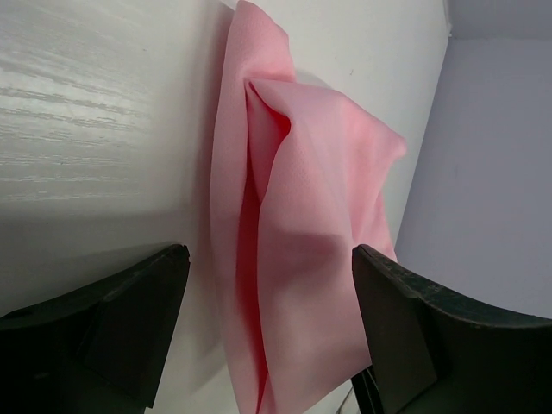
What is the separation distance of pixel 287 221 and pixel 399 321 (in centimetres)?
6.8

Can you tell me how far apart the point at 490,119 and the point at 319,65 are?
0.585 meters

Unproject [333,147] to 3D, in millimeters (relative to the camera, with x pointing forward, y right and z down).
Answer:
(181, 29, -34)

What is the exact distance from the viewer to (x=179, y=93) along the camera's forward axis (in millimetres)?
125

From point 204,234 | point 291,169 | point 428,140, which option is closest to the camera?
point 291,169

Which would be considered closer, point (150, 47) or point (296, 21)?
point (150, 47)

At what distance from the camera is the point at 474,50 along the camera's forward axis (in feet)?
2.149

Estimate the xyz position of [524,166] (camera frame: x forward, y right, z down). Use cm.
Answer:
(62.3, 46.0, -8.6)

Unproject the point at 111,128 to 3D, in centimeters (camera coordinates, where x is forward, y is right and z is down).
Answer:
(10.6, -5.3, -2.6)

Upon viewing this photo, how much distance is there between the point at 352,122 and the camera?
8.21 inches

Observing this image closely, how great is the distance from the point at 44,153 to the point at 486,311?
0.116m

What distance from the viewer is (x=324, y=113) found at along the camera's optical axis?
168mm

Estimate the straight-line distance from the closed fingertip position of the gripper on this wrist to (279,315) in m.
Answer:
0.031

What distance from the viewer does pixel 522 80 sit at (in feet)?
2.034

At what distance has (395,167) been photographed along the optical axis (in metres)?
0.491

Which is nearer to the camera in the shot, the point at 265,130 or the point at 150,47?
the point at 150,47

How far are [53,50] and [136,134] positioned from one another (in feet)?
0.109

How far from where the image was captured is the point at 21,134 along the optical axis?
0.085 m

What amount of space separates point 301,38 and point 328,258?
0.123 m

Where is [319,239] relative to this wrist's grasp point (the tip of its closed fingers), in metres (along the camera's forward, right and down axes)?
(0.002, 0.024, -0.004)

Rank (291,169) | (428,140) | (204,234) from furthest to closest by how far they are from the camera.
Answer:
(428,140) > (204,234) > (291,169)

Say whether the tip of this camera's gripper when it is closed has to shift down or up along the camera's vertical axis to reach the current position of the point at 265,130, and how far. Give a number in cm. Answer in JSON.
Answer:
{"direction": "up", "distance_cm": 5.0}

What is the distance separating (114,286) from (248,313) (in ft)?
0.255

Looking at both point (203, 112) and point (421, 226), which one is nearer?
point (203, 112)

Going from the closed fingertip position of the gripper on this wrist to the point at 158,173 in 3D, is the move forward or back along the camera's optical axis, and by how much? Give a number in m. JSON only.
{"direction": "back", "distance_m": 0.023}

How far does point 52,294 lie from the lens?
0.337 feet

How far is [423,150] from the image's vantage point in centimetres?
70.6
